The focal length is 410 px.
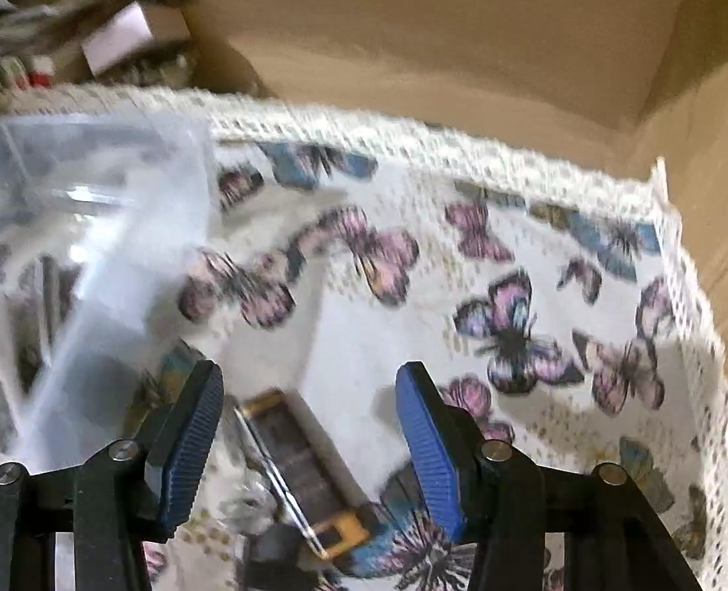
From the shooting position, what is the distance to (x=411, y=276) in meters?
0.23

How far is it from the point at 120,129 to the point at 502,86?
0.30 metres

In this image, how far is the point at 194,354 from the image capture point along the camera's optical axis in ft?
0.61

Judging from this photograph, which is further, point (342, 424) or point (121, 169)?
point (121, 169)

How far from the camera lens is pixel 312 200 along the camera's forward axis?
10.18 inches

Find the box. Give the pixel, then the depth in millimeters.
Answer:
[66, 204], 224 millimeters

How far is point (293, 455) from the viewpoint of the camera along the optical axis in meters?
0.16

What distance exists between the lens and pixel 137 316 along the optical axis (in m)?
0.17

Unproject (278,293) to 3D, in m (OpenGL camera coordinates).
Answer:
(-0.045, 0.001, -0.213)

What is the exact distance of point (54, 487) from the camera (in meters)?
0.06

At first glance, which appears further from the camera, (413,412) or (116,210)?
(116,210)

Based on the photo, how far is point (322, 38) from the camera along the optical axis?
0.986 feet

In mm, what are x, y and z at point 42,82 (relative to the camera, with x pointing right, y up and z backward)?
(-266, 180, -231)

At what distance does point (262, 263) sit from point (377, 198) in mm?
90

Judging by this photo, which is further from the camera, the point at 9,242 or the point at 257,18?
the point at 257,18

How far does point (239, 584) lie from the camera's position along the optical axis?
0.13 metres

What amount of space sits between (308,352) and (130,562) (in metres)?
0.15

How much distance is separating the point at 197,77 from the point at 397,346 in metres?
0.30
